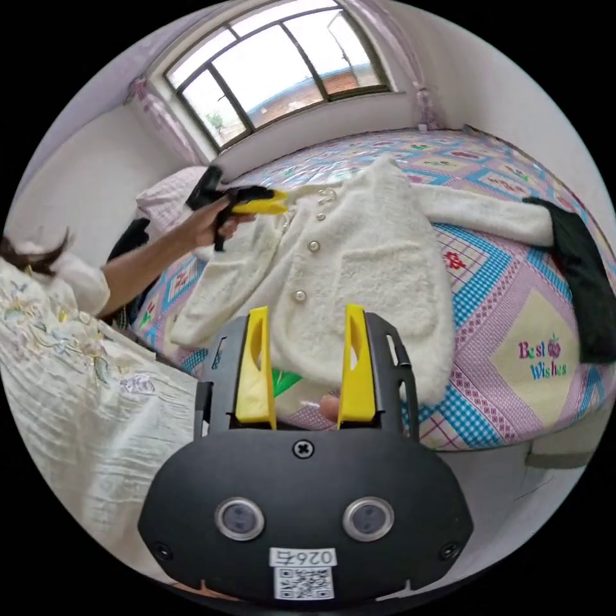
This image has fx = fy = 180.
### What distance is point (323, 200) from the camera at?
17.6 in

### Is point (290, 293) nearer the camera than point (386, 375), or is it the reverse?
point (386, 375)

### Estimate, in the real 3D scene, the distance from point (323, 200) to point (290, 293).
12.6 in

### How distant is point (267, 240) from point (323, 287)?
8.6 in

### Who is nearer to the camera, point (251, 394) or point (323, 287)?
point (251, 394)

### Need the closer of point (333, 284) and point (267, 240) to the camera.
point (333, 284)

